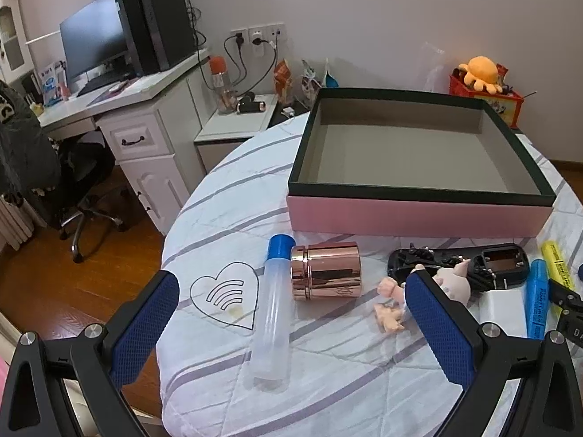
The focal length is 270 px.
If we want the black remote shell and the blue cap seen at column 280, row 247 less likely to touch, which way should the black remote shell be nudged sideways in the picture, left or right?
right
Where would you grab the black remote shell, its left or right side, to pull it in toward the middle of the image?
left
